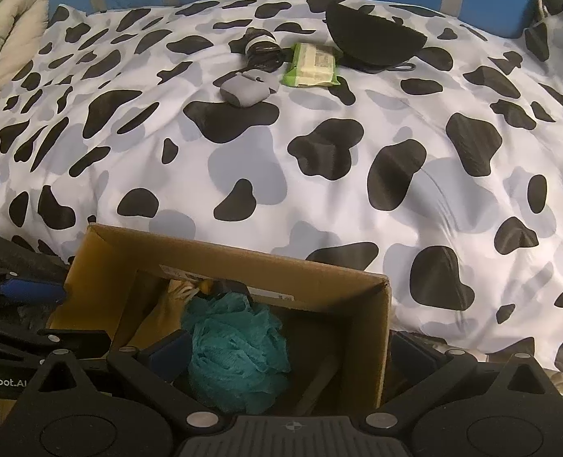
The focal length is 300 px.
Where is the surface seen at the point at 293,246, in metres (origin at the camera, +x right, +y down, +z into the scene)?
(0.010, 0.015, 0.255)

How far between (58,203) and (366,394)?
381mm

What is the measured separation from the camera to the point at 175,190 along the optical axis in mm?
272

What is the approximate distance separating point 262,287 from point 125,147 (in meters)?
0.21

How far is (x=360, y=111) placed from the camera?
290 mm

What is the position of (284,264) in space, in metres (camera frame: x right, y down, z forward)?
(0.002, 0.025, 0.206)

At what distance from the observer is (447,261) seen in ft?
0.75

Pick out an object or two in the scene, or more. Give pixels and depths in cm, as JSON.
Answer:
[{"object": "sponge", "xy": [236, 351], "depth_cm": 23.7}, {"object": "green tissue pack", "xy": [311, 64], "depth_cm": 31.9}, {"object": "black cap", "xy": [372, 34], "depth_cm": 29.6}, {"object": "grey pouch", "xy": [244, 90], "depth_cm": 30.0}, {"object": "box", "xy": [232, 258], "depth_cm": 21.7}]

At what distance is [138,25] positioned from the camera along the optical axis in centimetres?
53.7

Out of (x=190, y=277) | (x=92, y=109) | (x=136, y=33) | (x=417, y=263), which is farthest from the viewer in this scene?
(x=136, y=33)

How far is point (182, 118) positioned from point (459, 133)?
0.29 metres

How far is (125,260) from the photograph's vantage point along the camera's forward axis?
0.28m

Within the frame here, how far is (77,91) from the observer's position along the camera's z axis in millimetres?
393

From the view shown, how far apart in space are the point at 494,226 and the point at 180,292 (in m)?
0.29

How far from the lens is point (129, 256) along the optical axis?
0.896 ft

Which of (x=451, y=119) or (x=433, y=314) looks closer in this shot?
(x=433, y=314)

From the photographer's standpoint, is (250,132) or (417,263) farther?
(250,132)

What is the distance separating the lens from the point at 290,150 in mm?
272
